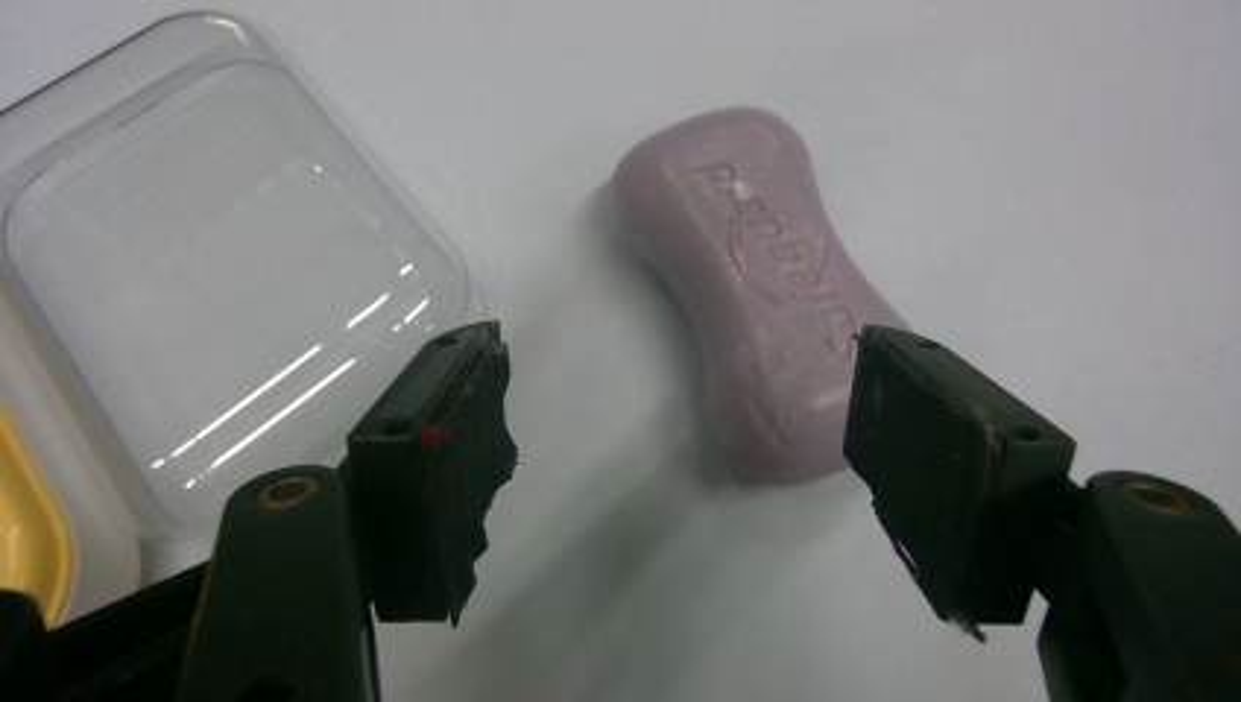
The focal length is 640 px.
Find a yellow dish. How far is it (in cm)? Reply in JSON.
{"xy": [30, 527], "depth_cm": 12.0}
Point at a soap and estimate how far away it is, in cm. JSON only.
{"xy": [762, 288], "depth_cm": 13.8}
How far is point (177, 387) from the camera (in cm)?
16.4
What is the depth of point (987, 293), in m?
0.17
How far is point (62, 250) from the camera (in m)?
0.18
